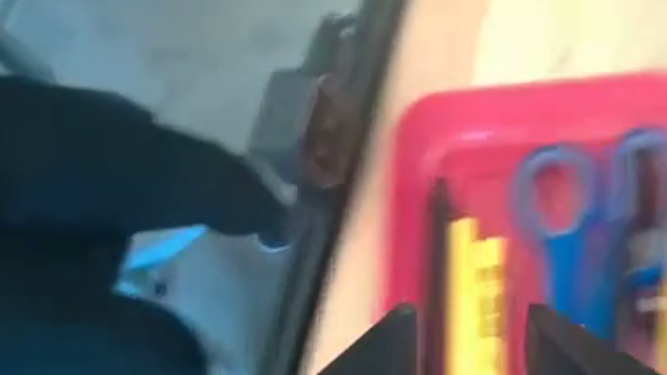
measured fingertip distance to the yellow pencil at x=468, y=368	5.2 inches
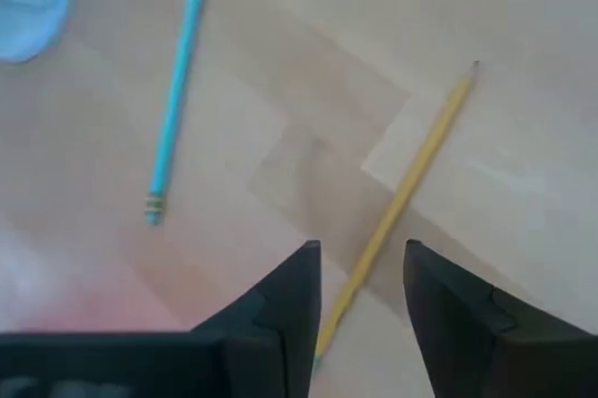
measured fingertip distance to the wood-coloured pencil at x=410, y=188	3.1 inches
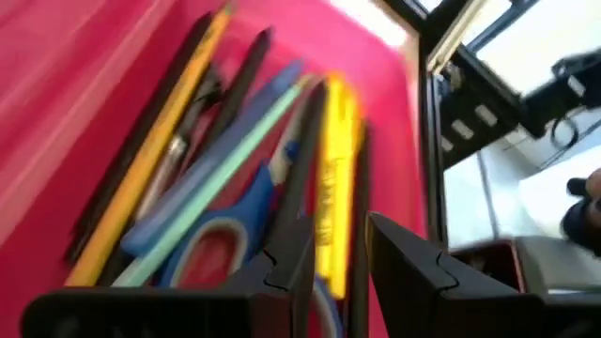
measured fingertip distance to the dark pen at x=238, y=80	4.2 inches
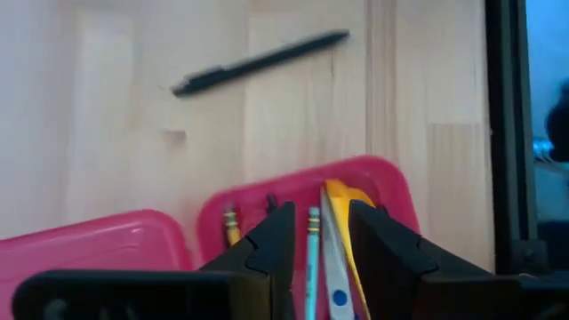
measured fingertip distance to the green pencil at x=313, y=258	4.0 inches
